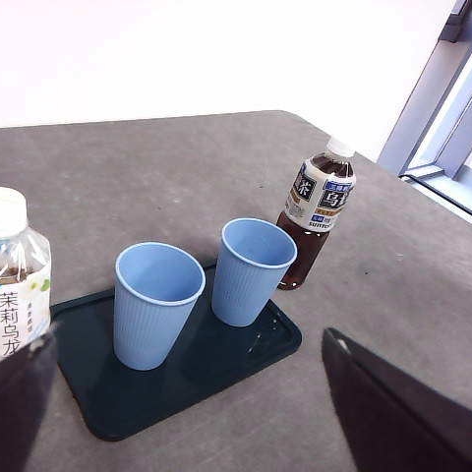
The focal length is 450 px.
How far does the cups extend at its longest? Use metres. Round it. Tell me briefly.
My estimate is 0.12 meters.
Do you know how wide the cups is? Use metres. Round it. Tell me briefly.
0.07 meters, roughly.
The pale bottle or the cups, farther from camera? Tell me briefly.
The cups is deeper.
